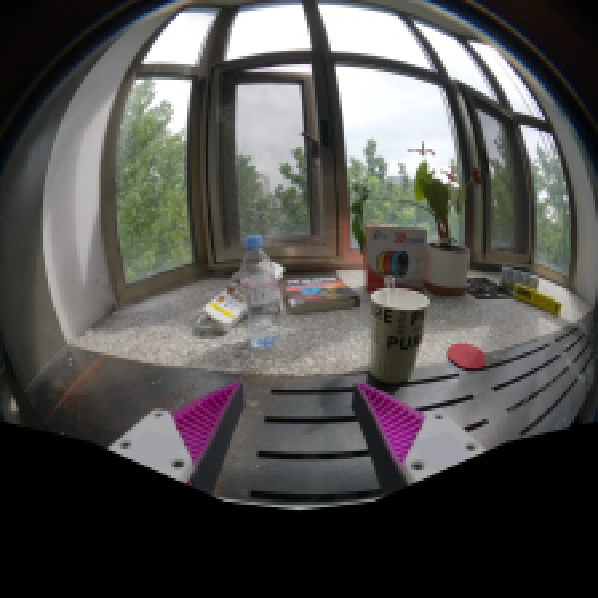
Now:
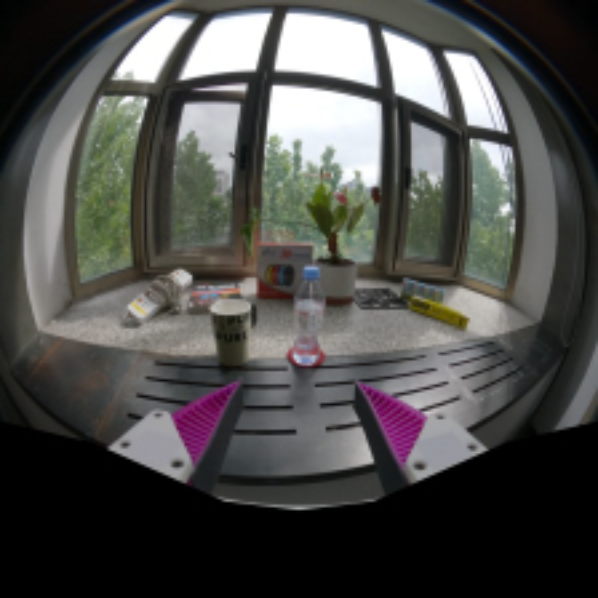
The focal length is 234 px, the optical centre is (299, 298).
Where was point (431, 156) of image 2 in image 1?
[494, 141]
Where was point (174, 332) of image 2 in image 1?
[284, 340]
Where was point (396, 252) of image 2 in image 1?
[485, 239]
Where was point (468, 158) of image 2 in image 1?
[523, 145]
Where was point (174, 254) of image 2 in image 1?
[245, 247]
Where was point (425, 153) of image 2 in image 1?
[490, 139]
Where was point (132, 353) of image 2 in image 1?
[225, 378]
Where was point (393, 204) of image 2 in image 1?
[477, 188]
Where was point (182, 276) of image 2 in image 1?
[274, 268]
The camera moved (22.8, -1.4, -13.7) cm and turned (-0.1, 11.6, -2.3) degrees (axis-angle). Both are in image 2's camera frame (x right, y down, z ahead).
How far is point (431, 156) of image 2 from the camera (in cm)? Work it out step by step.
Same point in image 1: (494, 141)
Lens distortion: too large to triangulate
Depth ≈ 104.1 cm
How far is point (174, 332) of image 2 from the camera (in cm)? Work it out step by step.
Same point in image 1: (284, 340)
Lens distortion: too large to triangulate
Depth ≈ 60.3 cm
